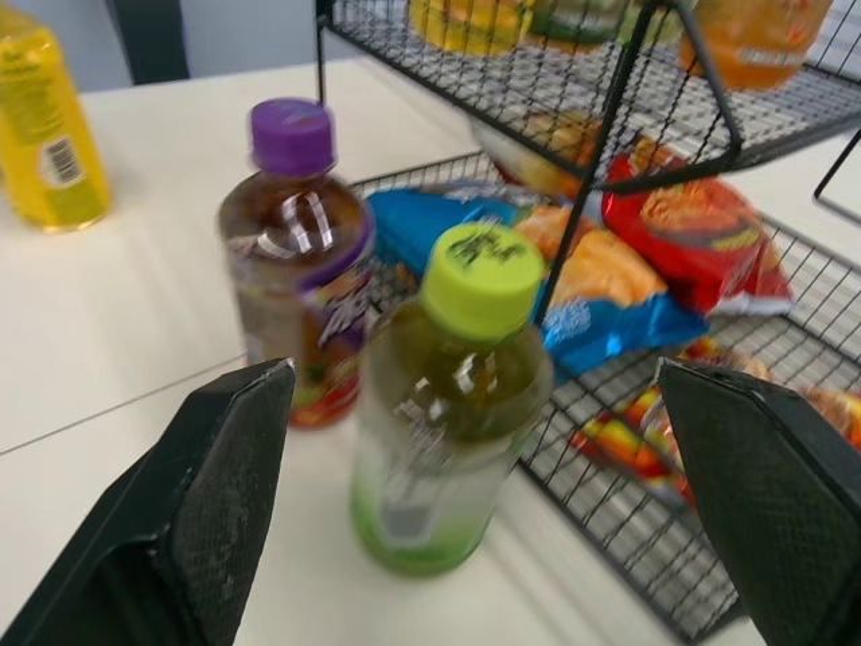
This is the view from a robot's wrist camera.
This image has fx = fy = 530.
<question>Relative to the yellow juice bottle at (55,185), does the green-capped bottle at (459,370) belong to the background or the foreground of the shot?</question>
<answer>the foreground</answer>
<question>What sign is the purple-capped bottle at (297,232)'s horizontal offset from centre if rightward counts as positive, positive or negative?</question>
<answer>negative</answer>
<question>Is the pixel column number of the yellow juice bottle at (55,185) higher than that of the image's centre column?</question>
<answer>no</answer>
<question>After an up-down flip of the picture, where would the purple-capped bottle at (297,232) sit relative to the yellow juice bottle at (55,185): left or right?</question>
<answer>right</answer>
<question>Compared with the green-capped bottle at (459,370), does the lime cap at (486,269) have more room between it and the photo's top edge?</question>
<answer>no</answer>
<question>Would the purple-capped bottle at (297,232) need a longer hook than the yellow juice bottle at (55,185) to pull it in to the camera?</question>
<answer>no</answer>
